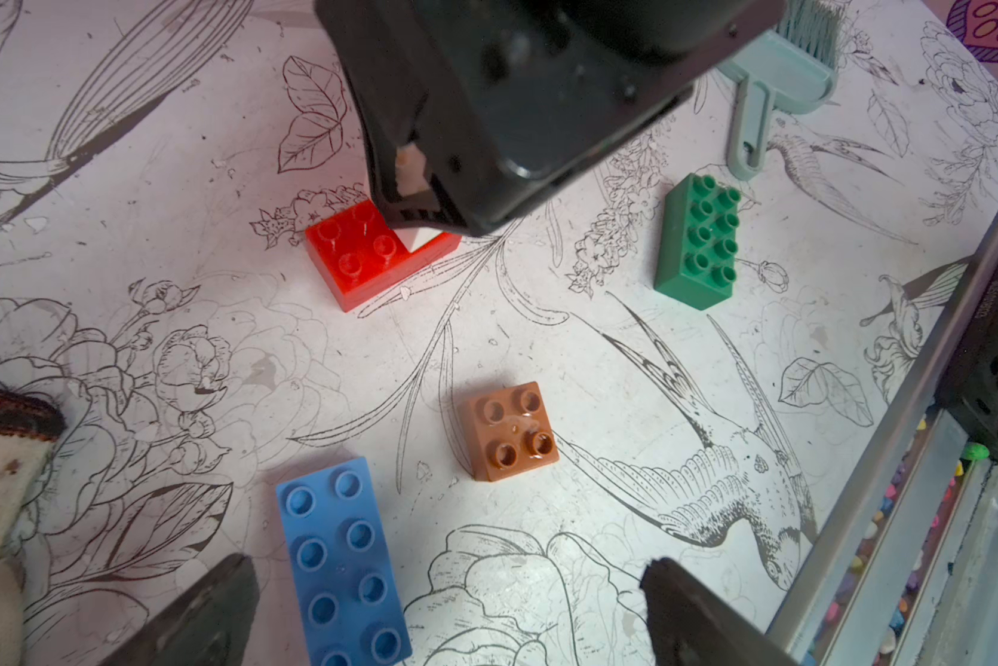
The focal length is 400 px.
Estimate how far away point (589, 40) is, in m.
0.064
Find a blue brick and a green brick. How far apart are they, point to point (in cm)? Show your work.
Blue brick: at (329, 512), depth ≈ 14.3 cm
Green brick: at (696, 275), depth ≈ 21.0 cm
Gap in the image plane ≈ 19.3 cm
Depth gap = 21.0 − 14.3 = 6.7 cm
Distance = √(gap in the image plane² + depth gap²) = √(19.3² + 6.7²) = 20.4 cm
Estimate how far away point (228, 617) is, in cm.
8.4
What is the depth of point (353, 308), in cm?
18.1
